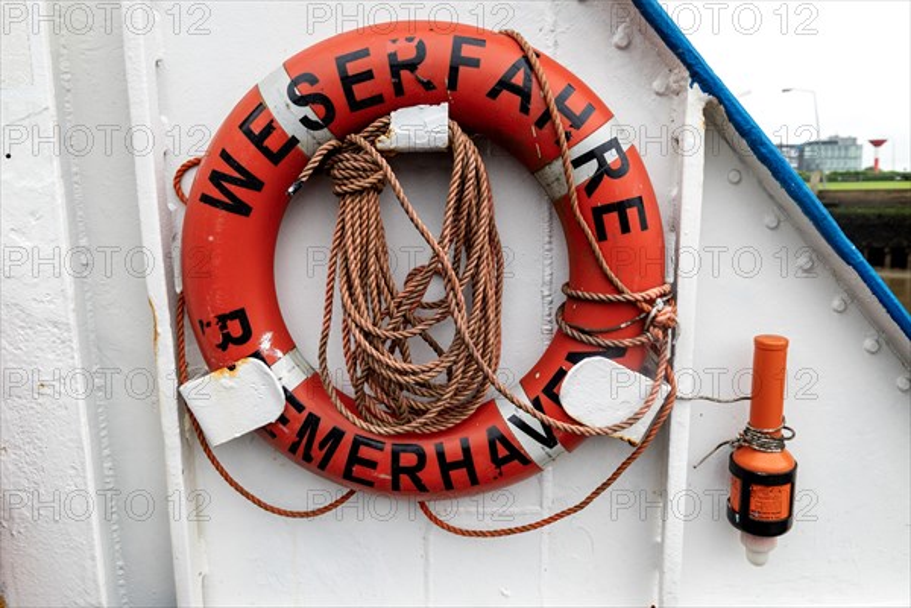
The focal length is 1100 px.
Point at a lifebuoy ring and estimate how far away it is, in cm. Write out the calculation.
Pixel: (346, 108)
Edge pixels: (264, 437), (556, 63)
Apparent span = sqrt((556 - 264)^2 + (437 - 63)^2) = 474 px
Actual span ≈ 73.0 cm
Distance from the camera = focal length * actual span / apparent span = 1100 * 73.0 / 474 = 169.4 cm
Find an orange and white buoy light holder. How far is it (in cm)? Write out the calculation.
Pixel: (764, 458)
Edge pixels: (755, 564), (770, 336)
Apparent span = sqrt((770 - 755)^2 + (564 - 336)^2) = 228 px
Actual span ≈ 37.0 cm
Distance from the camera = focal length * actual span / apparent span = 1100 * 37.0 / 228 = 178.5 cm
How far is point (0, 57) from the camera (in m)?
1.675
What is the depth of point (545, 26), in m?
1.744
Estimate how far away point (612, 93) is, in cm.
176.8
